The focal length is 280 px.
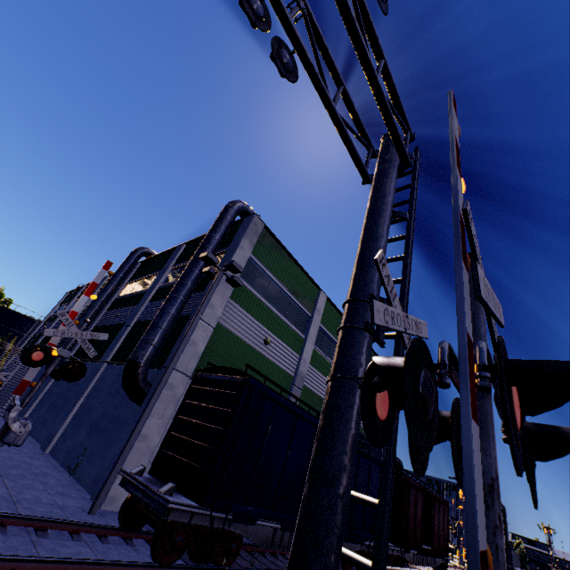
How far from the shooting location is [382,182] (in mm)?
5070

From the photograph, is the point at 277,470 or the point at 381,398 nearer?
the point at 381,398

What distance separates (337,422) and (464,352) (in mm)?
1482

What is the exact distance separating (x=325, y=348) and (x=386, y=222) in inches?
726

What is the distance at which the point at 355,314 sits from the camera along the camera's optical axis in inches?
142

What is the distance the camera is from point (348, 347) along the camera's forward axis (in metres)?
3.38

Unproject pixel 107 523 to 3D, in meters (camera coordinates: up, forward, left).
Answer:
(-7.18, 8.59, 5.36)

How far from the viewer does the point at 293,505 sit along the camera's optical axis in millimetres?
9672

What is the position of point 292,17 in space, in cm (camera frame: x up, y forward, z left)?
(399, 425, -11)

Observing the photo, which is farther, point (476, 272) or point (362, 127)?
point (362, 127)

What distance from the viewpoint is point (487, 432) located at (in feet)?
6.80

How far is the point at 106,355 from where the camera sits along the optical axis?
17.7 meters

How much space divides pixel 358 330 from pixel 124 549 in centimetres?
891

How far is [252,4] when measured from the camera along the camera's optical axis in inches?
166

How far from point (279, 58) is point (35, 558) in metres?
9.72

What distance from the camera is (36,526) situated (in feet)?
21.8

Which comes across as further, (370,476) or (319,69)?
(370,476)

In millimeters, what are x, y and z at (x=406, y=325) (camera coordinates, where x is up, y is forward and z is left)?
(-480, 3379, -1441)

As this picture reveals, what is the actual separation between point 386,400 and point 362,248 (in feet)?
7.86

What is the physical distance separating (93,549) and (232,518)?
129 inches

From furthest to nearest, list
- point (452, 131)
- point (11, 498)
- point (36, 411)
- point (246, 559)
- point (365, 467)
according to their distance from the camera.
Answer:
1. point (36, 411)
2. point (365, 467)
3. point (246, 559)
4. point (11, 498)
5. point (452, 131)

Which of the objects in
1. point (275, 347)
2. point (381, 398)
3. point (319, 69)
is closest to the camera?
point (381, 398)

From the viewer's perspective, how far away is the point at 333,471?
268 centimetres
